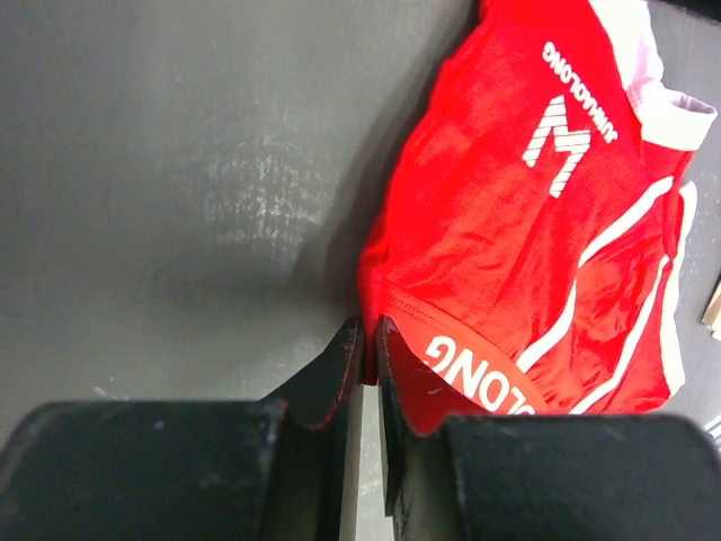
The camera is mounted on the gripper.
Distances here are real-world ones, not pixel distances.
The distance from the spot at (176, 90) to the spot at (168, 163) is eighteen millimetres.
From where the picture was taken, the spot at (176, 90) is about one hundred eight millimetres away.
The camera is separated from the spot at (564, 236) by two hundred four millimetres.
